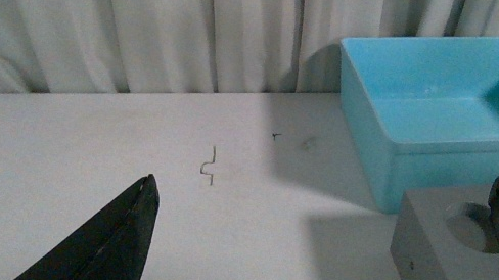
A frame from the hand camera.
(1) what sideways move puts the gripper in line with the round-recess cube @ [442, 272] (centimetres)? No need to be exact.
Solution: My estimate is 11 cm to the right.
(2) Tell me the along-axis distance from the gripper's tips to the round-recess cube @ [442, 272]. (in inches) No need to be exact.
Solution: 4 in from the fingertips.
